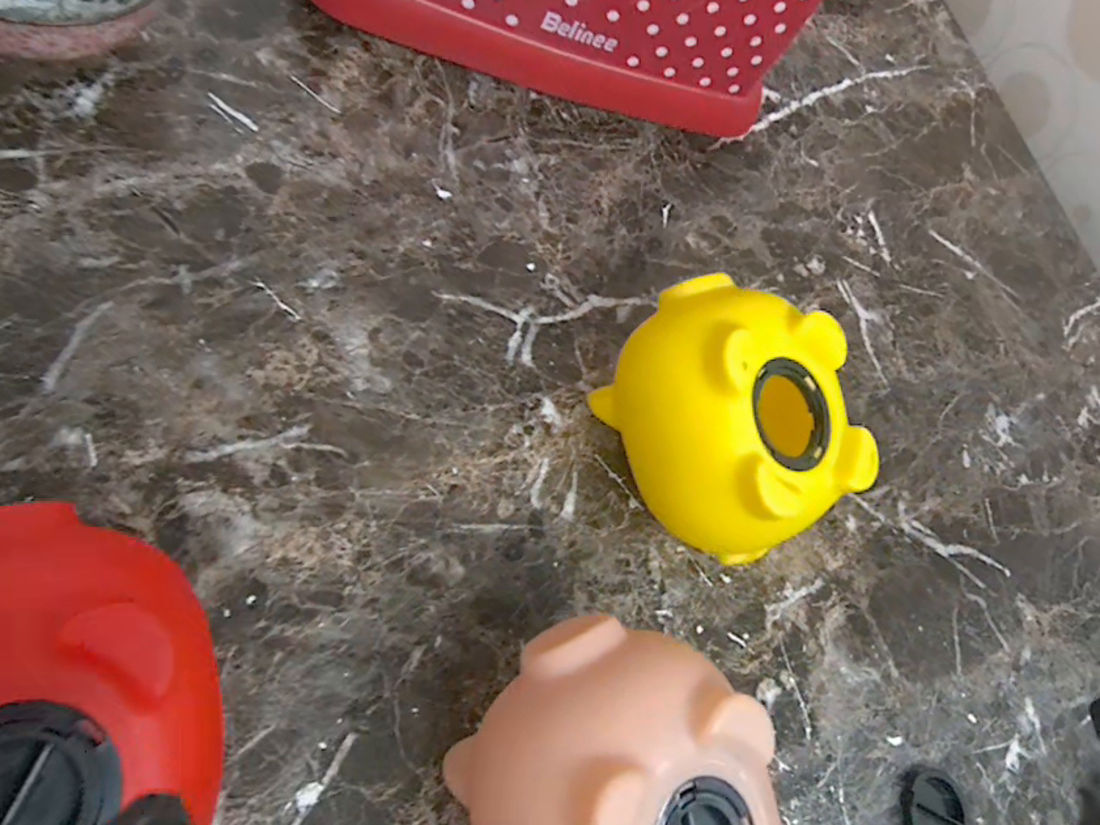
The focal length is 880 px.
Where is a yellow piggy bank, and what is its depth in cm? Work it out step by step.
Pixel: (750, 450)
Edges: (666, 292), (810, 523)
Size in pixels = √((810 − 666)² + (523 − 292)²) = 272 px
Actual size ≈ 11.2 cm
Distance from the camera = focal length × actual size ÷ size in pixels = 880 × 11.2 ÷ 272 = 36.2 cm
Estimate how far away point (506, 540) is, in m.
0.394
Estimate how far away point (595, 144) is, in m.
0.523
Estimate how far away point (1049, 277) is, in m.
0.686
